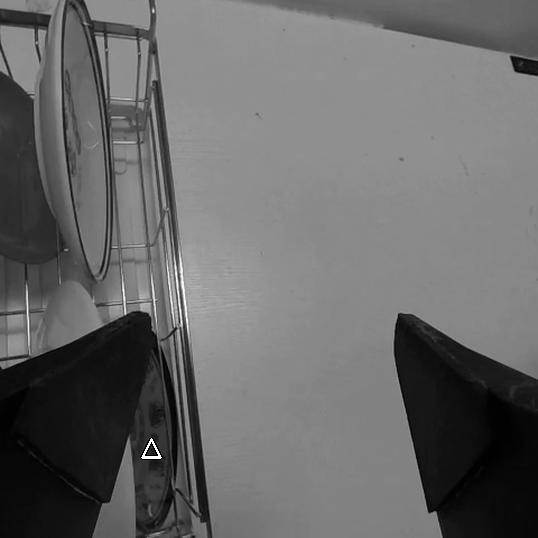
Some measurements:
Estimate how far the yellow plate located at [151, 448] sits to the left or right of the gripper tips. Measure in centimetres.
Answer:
10.6 to the left
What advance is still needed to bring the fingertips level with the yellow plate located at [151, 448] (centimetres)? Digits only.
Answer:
3.4
